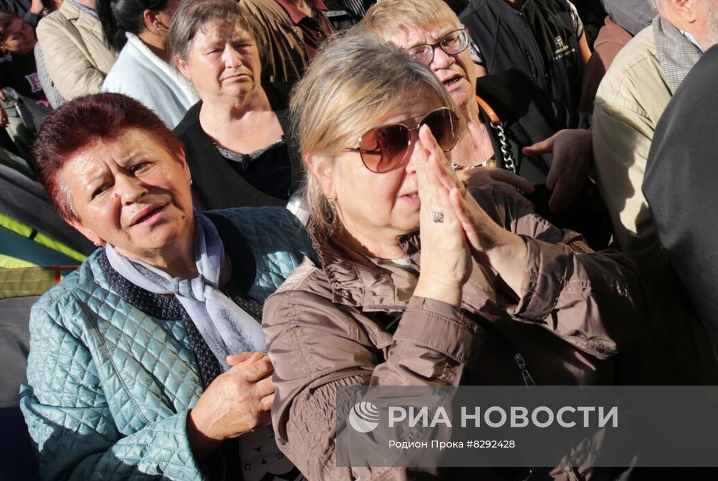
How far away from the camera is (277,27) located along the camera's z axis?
4.24 metres

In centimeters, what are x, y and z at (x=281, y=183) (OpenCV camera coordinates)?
(-33, -24, 333)

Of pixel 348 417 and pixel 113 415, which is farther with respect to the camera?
pixel 113 415

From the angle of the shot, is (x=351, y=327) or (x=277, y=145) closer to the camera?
(x=351, y=327)

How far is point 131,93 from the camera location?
3884mm

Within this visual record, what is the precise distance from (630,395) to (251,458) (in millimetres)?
1027

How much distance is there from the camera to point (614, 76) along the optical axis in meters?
2.57

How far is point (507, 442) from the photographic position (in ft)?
5.80

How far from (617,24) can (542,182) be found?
1.21 m

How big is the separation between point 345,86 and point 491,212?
49 centimetres

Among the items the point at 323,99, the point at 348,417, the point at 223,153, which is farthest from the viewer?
the point at 223,153

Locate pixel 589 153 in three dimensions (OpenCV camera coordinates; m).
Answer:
(0.74, -0.28, 2.56)

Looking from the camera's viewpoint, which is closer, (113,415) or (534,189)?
(113,415)

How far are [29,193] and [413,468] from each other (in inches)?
144

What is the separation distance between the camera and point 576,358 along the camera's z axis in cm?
184

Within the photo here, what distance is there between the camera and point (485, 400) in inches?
68.1

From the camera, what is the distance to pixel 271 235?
2.52 meters

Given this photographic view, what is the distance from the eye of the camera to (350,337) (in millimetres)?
1744

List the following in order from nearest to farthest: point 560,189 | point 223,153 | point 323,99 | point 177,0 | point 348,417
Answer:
1. point 348,417
2. point 323,99
3. point 560,189
4. point 223,153
5. point 177,0

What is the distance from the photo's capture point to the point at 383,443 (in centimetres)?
156

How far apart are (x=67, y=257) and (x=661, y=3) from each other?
2767 millimetres

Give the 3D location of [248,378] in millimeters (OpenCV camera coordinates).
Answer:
(-274, 342, 1969)

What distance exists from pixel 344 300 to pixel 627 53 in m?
1.46
